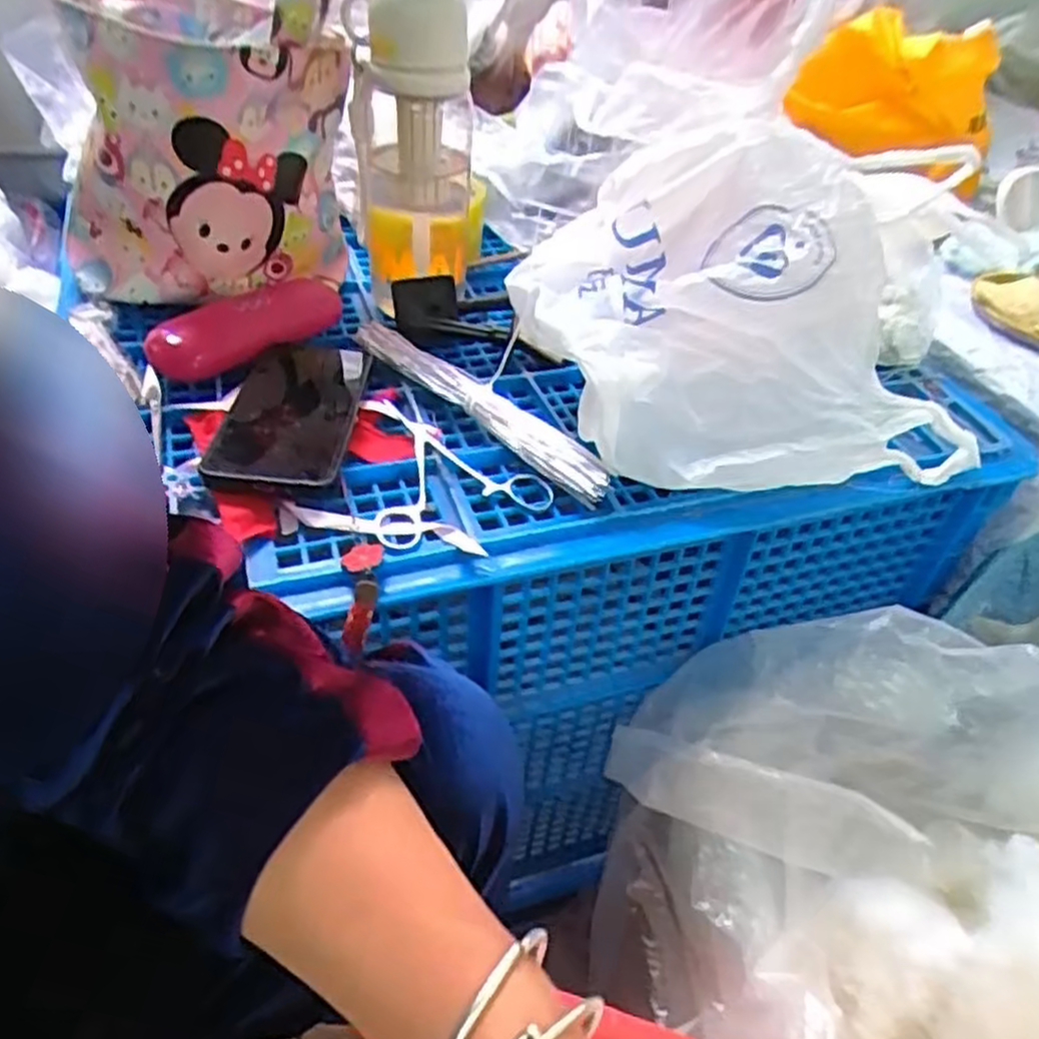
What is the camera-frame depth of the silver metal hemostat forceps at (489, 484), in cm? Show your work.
Opposite edges: (361, 407), (552, 505)
Real size parallel to the image plane ~ 13.9 cm
Size in pixels = sqrt((552 - 361)**2 + (505 - 407)**2) = 215 px
Focal length ~ 790 px
Depth = focal length * real size / size in pixels = 790 * 13.9 / 215 = 51.1 cm
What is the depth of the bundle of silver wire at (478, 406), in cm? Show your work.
Opposite edges: (360, 325), (608, 490)
Real size parallel to the image plane ~ 20.9 cm
Size in pixels = sqrt((608 - 360)**2 + (490 - 325)**2) = 298 px
Depth = focal length * real size / size in pixels = 790 * 20.9 / 298 = 55.4 cm
